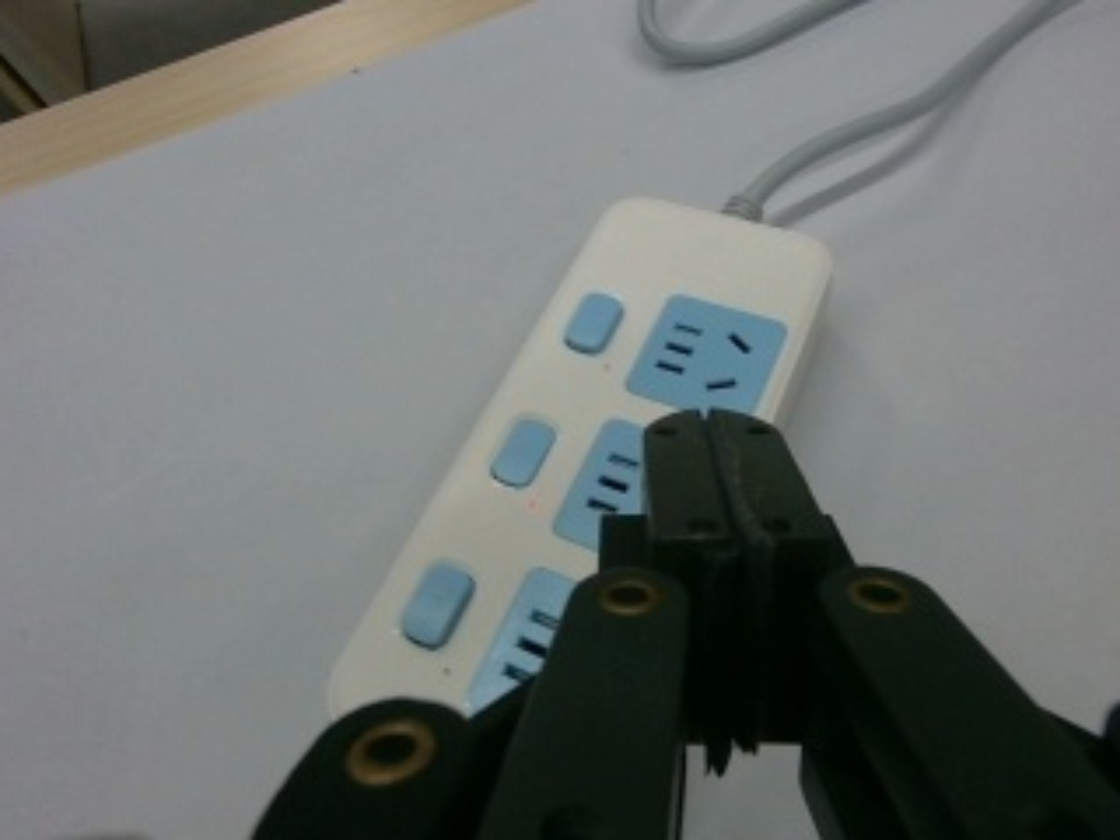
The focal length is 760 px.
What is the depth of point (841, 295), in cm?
24.2
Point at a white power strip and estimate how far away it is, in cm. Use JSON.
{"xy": [684, 309], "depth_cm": 20.6}
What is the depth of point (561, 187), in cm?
27.9
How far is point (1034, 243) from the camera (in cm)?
24.6
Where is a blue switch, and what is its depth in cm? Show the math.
Pixel: (446, 589)
Edges: (417, 643), (455, 568)
Size in pixels = √((455 - 417)² + (643 - 568)²) = 84 px
Real size ≈ 1.8 cm
Depth = focal length · real size / size in pixels = 760 · 1.8 / 84 = 16.3 cm
